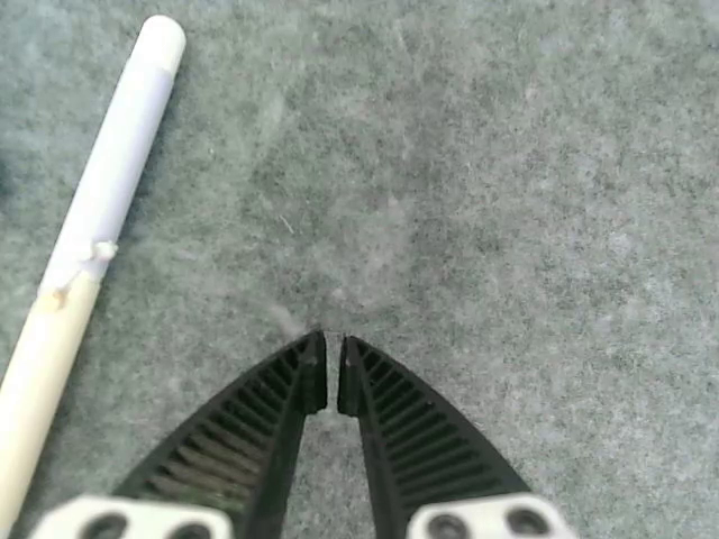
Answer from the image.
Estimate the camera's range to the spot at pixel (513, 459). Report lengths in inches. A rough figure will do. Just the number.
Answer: 6
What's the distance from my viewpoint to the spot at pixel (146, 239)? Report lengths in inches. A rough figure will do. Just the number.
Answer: 5
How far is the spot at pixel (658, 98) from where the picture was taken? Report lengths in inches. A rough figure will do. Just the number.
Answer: 8
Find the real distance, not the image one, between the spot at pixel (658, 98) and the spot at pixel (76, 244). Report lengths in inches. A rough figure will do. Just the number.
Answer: 8
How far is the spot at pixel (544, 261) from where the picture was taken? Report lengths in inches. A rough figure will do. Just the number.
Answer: 7
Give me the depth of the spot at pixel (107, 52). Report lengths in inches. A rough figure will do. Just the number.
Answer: 5
